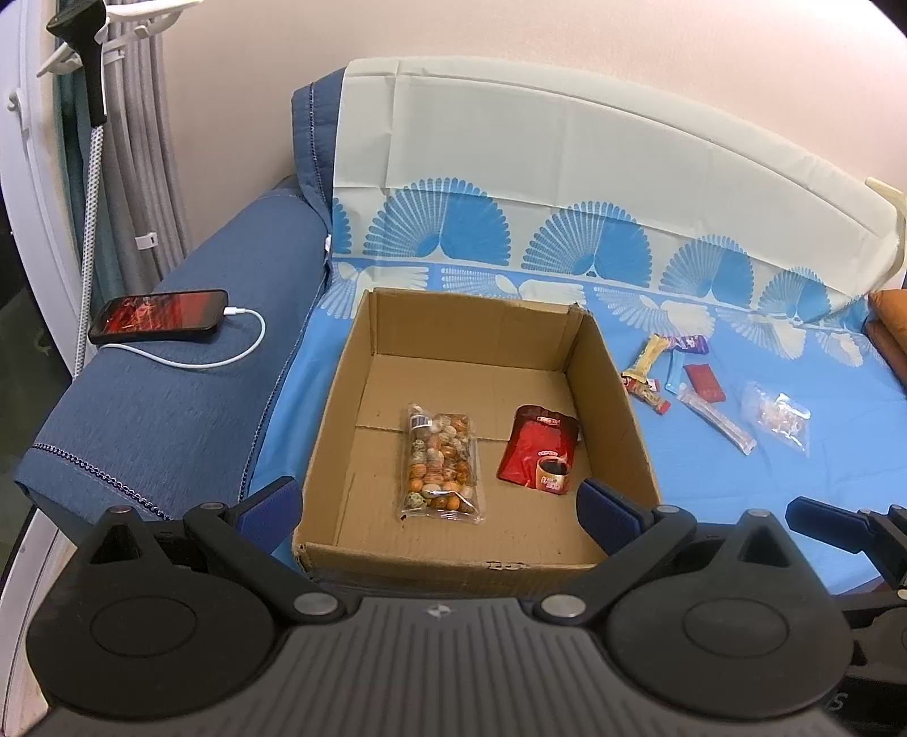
What's the actual width across the red coffee sachet at 537,459? [m]
Answer: Roughly 0.077 m.
Which of the cardboard box and the phone at 168,316 is at the front, depth-wise?
Answer: The phone.
Please estimate how far the red coffee sachet at 537,459 lies from the cardboard box at 477,356. [m]
Answer: Roughly 0.177 m.
